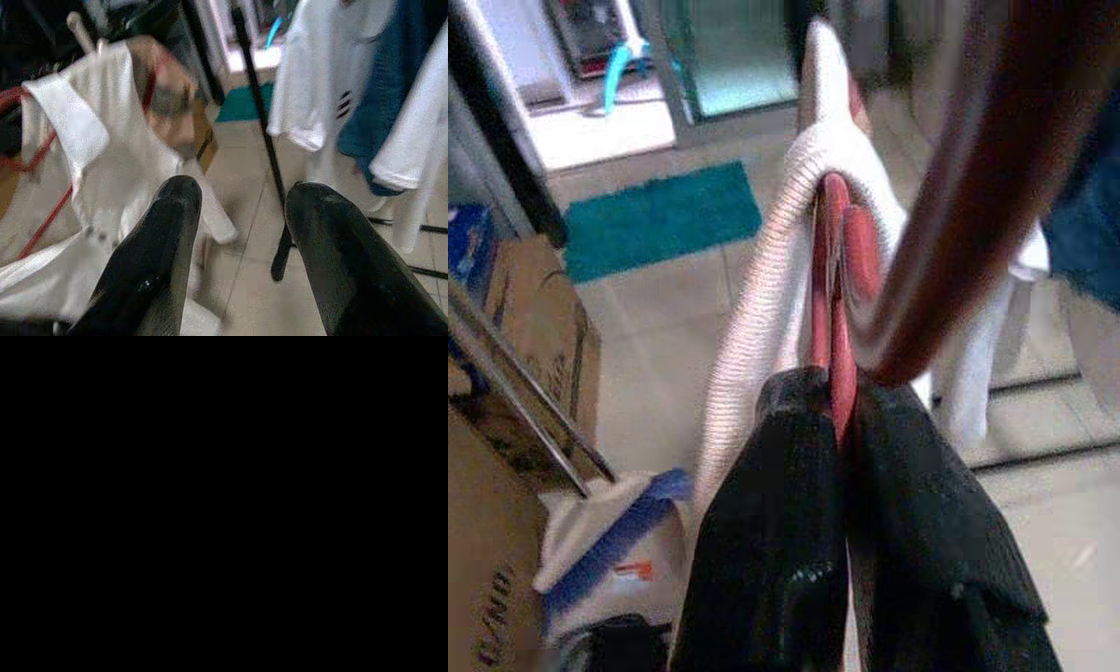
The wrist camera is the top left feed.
Prompt: What's the camera depth reading for point (x=150, y=180)? Tell me briefly.
Response: 425 mm.

Prompt: Depth ordering question: point (x=261, y=307) in front of point (x=28, y=252) relative to the camera?
Response: no

Prompt: Range to the shirt located at (x=84, y=168)? Answer in a sentence.
Response: I'd estimate 324 mm.

Prompt: Please estimate how far the shirt located at (x=84, y=168) lies from point (x=169, y=152). Tell me briefly.
Response: About 130 mm, straight-line.

Prompt: Give me the range from the camera to point (x=141, y=62). Answer in a sentence.
Response: I'd estimate 371 mm.

Prompt: Note to self: check how much farther point (x=169, y=152) is from the camera than point (x=93, y=205). Tell me briefly.
Response: About 67 mm further away.

Prompt: Point (x=312, y=38) is how far from the camera? Tell me briefly.
Response: 394 mm or so.

Prompt: Any idea how far point (x=141, y=62) is from point (x=28, y=252)? Tell me briefly.
Response: Looks like 269 mm.

